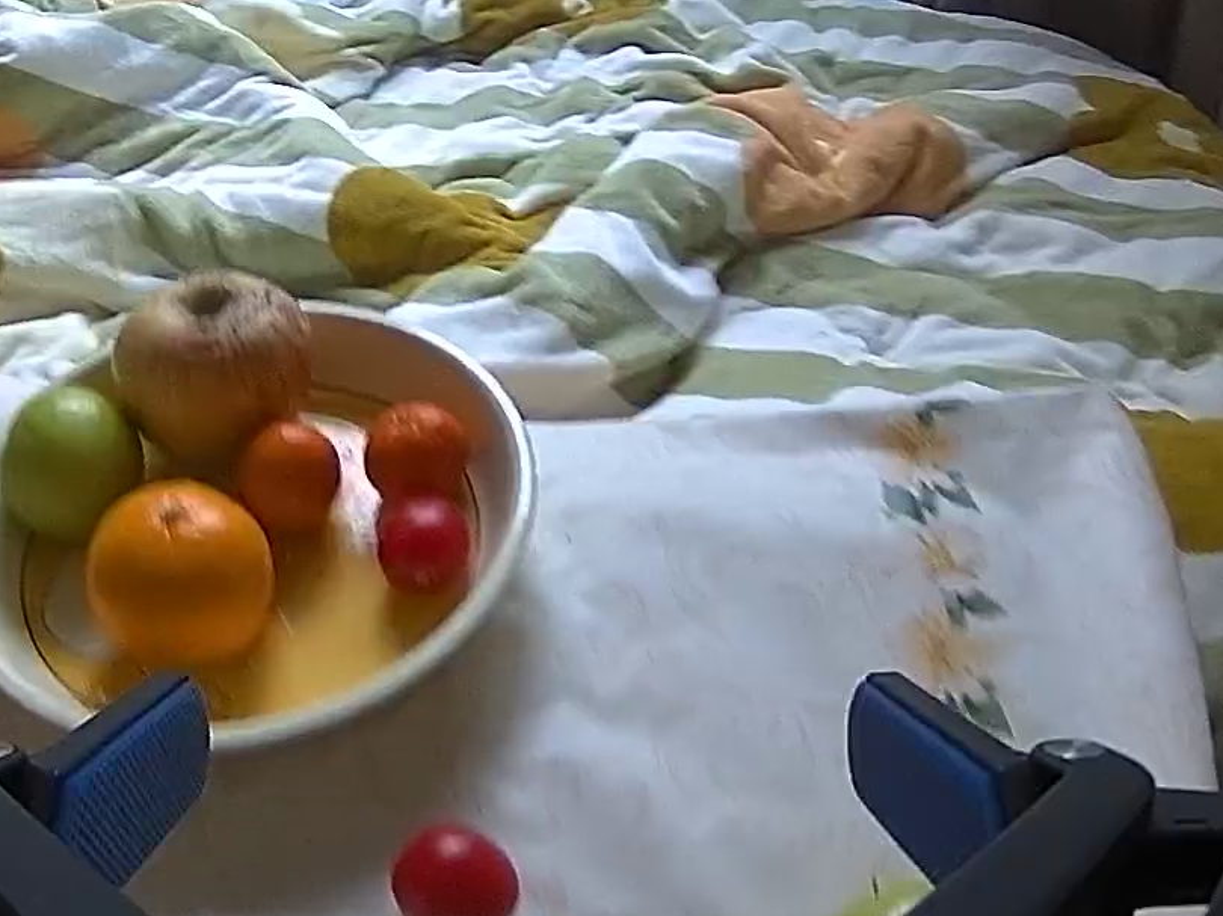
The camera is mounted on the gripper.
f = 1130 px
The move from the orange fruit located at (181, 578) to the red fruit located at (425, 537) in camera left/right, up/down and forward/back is 7 cm to the right, 1 cm up and 3 cm forward.
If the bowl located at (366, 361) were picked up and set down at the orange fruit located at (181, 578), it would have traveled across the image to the left.
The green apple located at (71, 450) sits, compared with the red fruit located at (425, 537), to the left in the photo.
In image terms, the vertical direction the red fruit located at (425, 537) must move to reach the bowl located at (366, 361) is up.
